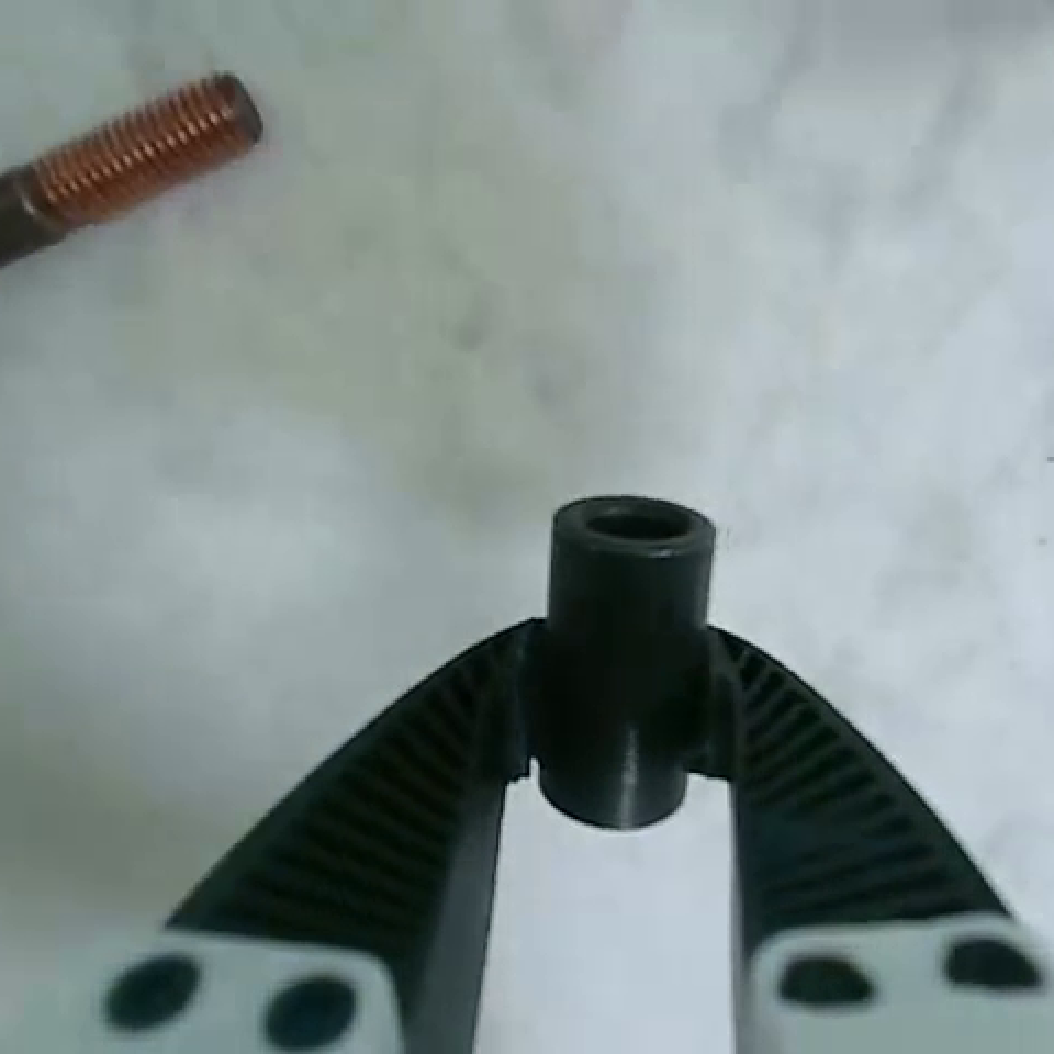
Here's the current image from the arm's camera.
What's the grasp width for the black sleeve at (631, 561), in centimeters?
2.1
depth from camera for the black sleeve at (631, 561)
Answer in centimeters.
11.1
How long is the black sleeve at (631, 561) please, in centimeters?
4.1
